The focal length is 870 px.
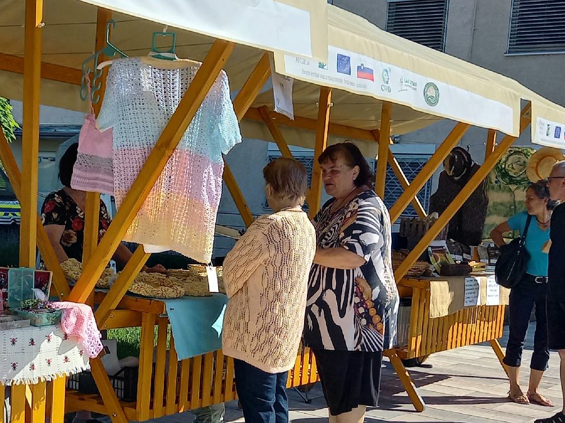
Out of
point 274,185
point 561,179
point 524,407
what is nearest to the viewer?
point 274,185

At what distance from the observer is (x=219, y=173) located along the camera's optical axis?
12.9ft

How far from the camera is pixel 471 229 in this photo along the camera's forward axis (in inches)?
342

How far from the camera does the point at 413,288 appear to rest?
679 cm

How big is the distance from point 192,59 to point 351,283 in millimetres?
1770

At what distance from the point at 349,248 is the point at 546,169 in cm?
457

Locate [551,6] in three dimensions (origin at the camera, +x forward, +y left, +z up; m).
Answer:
(16.86, -4.74, 3.68)

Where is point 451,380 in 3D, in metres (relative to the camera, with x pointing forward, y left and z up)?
(8.10, -1.49, -1.53)

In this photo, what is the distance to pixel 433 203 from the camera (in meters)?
8.41

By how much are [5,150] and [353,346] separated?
79.3 inches

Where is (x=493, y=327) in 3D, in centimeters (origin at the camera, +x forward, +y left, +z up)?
(831, -189, -107)

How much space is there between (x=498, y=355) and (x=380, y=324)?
409cm

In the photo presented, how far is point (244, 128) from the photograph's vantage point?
7.72 metres

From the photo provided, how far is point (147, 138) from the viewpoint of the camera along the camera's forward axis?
3662 millimetres

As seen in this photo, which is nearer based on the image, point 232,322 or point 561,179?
point 232,322

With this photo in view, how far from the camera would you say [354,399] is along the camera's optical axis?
458cm

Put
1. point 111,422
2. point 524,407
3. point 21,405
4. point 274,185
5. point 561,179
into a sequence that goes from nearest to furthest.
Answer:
point 21,405 → point 274,185 → point 111,422 → point 561,179 → point 524,407

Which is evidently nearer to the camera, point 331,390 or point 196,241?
point 196,241

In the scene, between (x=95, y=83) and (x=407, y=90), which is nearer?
(x=95, y=83)

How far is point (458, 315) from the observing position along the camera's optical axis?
24.6ft

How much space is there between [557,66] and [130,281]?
1435cm

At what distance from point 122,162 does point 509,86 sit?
4.03 metres

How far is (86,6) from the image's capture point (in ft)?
13.8
